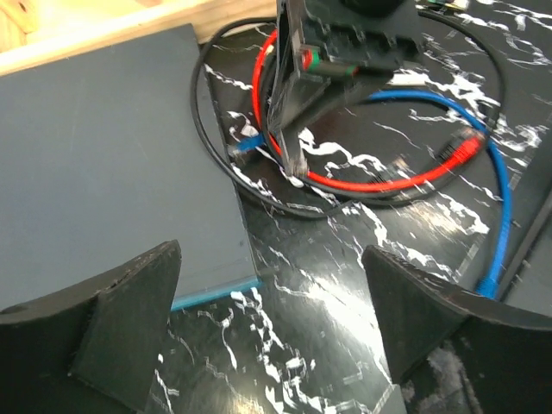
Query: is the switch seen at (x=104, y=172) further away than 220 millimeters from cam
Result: yes
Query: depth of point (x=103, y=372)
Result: 83 millimeters
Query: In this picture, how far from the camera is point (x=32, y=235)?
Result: 304 millimeters
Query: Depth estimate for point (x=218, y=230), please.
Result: 292 millimeters
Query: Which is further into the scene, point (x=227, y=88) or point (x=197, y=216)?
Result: point (x=227, y=88)
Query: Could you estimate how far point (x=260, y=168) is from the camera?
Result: 355 millimeters
